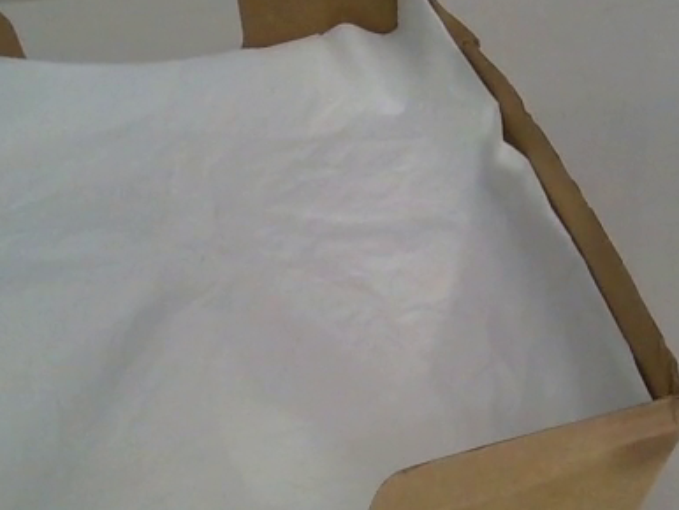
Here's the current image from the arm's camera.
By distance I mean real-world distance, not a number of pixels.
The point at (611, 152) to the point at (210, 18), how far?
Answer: 21.2 centimeters
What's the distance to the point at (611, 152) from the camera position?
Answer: 26.9 centimeters
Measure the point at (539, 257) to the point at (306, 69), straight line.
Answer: 12.2 centimeters
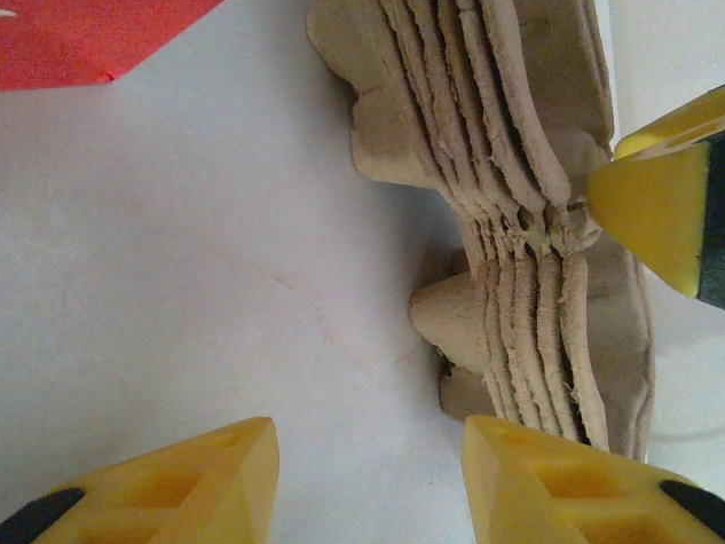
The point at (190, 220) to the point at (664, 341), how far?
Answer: 61.1 centimeters
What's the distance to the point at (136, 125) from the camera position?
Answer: 10.3 centimeters
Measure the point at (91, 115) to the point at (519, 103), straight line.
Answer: 9.3 centimeters
